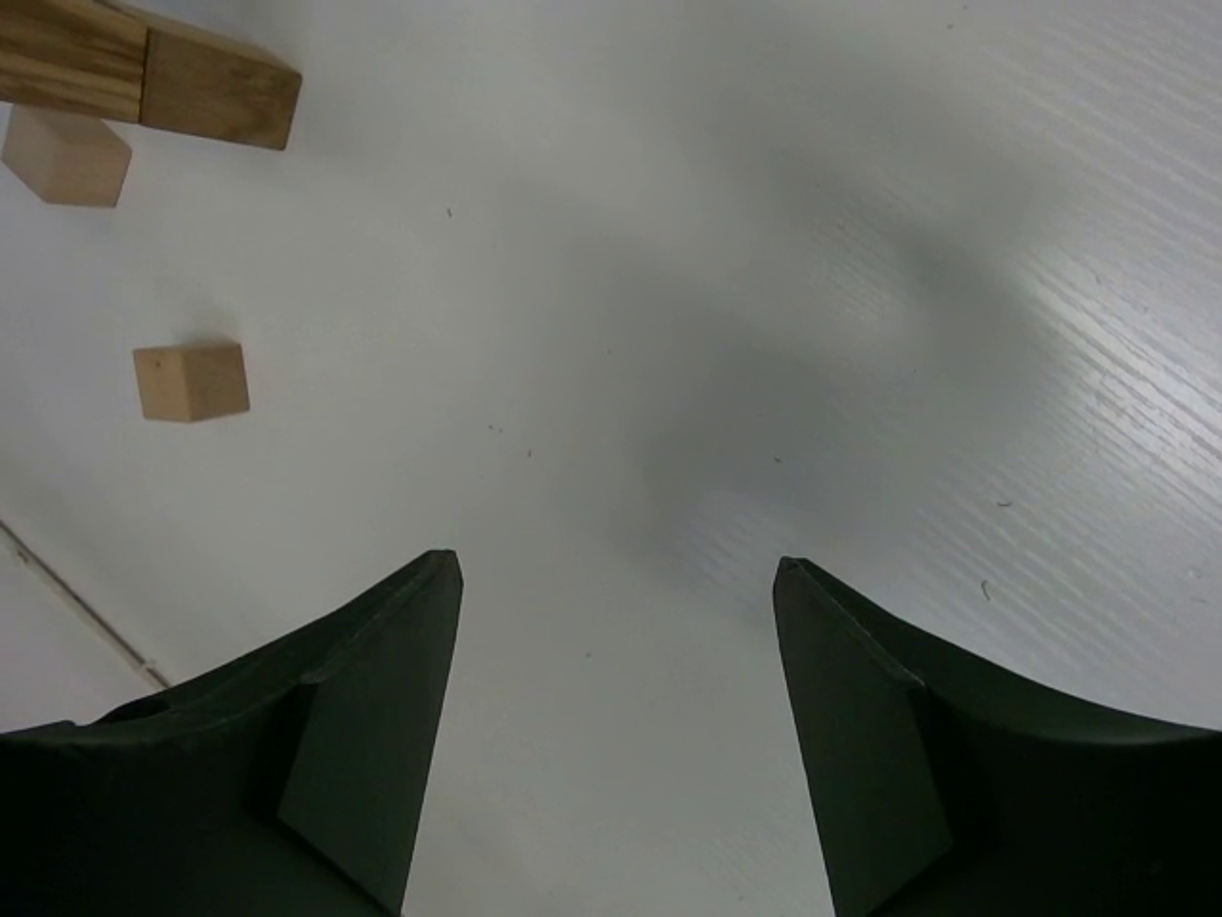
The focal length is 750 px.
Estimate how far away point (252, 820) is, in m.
0.067
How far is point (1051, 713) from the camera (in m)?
0.073
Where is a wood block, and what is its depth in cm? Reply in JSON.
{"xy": [69, 157], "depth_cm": 30.3}
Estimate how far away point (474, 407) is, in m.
0.284
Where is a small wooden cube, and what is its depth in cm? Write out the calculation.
Pixel: (188, 383)
Edge pixels: (189, 346), (195, 420)
Apparent size = √((195 - 189)² + (420 - 346)²) = 74 px
Physical size ≈ 3.0 cm
Depth = focal length × physical size / apparent size = 750 × 3.0 / 74 = 30.4 cm
